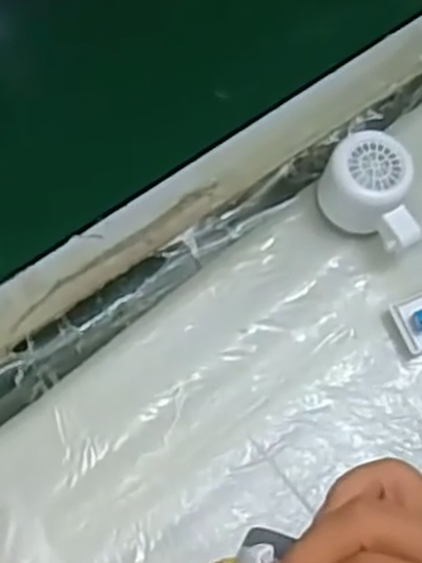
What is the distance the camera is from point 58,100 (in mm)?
670

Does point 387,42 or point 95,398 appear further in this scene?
point 387,42

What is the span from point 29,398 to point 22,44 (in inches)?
11.62

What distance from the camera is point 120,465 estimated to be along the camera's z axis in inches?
21.51

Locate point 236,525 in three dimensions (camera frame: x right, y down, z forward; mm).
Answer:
(17, 160, 536)

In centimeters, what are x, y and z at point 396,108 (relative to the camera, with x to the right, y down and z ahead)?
(14.0, -13.0, 65.0)

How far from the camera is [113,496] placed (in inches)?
21.21

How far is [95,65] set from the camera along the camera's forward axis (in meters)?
0.680

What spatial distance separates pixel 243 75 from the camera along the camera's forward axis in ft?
2.194

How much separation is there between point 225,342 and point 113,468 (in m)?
0.114

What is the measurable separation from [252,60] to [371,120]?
107 millimetres

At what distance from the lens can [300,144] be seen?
639 millimetres

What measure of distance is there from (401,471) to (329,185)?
0.952ft

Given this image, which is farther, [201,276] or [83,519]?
[201,276]

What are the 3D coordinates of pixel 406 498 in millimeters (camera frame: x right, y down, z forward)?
(76, 84, 320)

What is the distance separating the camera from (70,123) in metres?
0.665

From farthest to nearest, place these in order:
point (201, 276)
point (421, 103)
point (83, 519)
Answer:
1. point (421, 103)
2. point (201, 276)
3. point (83, 519)

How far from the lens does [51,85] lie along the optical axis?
674mm

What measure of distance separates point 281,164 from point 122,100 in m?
0.138

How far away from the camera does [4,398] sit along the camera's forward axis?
0.562 metres

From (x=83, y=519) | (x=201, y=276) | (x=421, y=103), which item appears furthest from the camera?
(x=421, y=103)

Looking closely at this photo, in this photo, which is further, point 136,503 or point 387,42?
point 387,42

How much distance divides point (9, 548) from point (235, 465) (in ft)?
0.510
